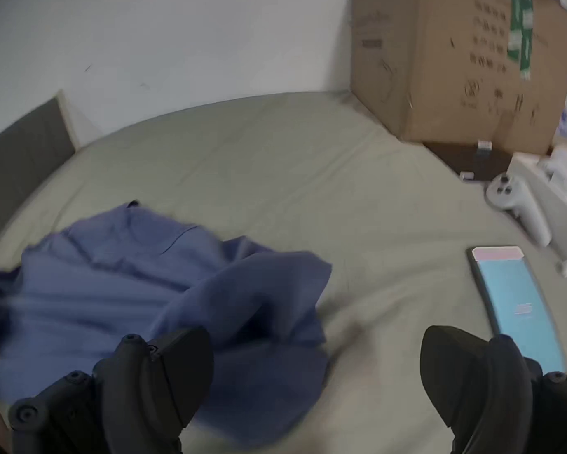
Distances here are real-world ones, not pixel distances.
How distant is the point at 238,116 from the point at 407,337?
26.98 inches

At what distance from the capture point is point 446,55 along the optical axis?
0.289 meters

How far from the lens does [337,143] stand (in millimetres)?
428

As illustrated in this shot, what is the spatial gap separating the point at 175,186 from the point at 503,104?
0.708m

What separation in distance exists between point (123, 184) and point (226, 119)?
1.188 ft

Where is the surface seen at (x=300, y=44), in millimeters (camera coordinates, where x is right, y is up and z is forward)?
(45, 738, 763)

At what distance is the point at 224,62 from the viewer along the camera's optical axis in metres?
0.814

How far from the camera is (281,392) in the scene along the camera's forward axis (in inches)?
5.52

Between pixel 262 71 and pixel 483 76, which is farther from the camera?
pixel 262 71

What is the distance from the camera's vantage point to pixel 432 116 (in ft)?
1.251

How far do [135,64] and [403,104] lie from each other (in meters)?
1.133

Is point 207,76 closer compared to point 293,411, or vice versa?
point 293,411

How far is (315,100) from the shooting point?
0.727 m

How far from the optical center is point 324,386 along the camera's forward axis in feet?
0.473

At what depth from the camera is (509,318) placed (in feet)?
0.432

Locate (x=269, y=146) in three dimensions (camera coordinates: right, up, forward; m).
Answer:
(-0.030, 0.157, 0.443)

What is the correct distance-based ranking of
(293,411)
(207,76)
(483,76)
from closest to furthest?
(293,411)
(483,76)
(207,76)

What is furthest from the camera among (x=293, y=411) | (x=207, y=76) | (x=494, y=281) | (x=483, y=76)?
(x=207, y=76)

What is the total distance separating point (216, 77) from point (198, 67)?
0.097 meters

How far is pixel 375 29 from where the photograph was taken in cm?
46.0

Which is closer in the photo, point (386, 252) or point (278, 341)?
point (278, 341)

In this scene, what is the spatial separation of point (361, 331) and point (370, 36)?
29.92 inches

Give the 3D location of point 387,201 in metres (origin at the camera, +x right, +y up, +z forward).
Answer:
(0.134, 0.033, 0.280)
